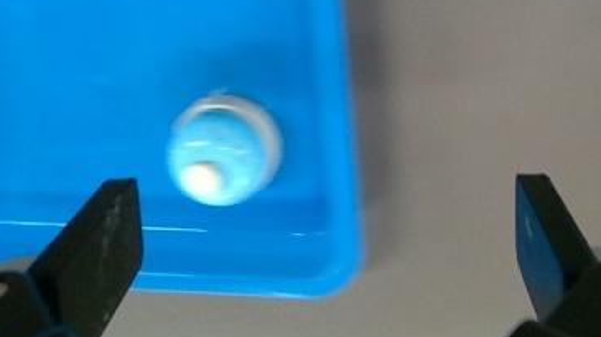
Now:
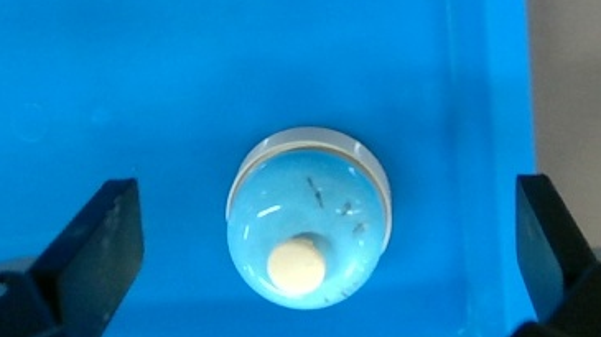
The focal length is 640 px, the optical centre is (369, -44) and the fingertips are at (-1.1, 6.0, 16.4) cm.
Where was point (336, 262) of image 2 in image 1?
[227, 180]
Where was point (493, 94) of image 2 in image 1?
[324, 72]
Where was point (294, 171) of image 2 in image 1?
[207, 123]
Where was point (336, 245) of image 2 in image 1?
[227, 169]
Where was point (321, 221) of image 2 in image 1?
[218, 154]
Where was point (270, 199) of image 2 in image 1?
[191, 138]
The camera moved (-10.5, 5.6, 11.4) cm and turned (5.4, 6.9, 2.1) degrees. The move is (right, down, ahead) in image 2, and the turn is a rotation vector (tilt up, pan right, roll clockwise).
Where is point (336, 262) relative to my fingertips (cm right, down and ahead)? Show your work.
Match in image 1: (227, 180)
Lens distortion: small
With the camera's turn undone = (227, 180) rotated by (-5.4, -6.9, -2.1) degrees = (146, 267)
Disparity in x = 146 - 336 = -190 px
Pixels from centre = 146 - 369 = -223 px
Depth = (focal length * move right - pixels from centre * move ahead) / disparity = (640 * (-10.5) - (-223) * 11.4) / (-190) = (-6720 - (-2542.2)) / (-190) = -4177.8 / (-190) = 22.0 cm
Right of the camera = (x - centre x) * depth / focal length = (336 - 369) * 22.0 / 640 = -1.1 cm
Down from the camera = (y - centre y) * depth / focal length = (262 - (-44)) * 22.0 / 640 = 10.5 cm
From the fingertips = (right, down, depth) - fingertips = (-1.1, 10.5, 22.0) - (-1.1, 6.0, 16.4) = (0.0, 4.5, 5.6) cm
If I closed now, would that point be between the fingertips? no
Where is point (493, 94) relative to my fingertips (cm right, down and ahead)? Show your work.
Match in image 1: (324, 72)
Lens distortion: small
With the camera's turn undone = (324, 72) rotated by (-5.4, -6.9, -2.1) degrees = (249, 141)
Disparity in x = 249 - 493 = -244 px
Pixels from centre = 249 - 369 = -120 px
Depth = (focal length * move right - pixels from centre * move ahead) / disparity = (640 * (-10.5) - (-120) * 11.4) / (-244) = (-6720 - (-1368)) / (-244) = -5352 / (-244) = 21.9 cm
Right of the camera = (x - centre x) * depth / focal length = (493 - 369) * 21.9 / 640 = 4.2 cm
Down from the camera = (y - centre y) * depth / focal length = (94 - (-44)) * 21.9 / 640 = 4.7 cm
From the fingertips = (right, down, depth) - fingertips = (4.2, 4.7, 21.9) - (-1.1, 6.0, 16.4) = (5.3, -1.3, 5.5) cm
If I closed now, would that point be between the fingertips? no
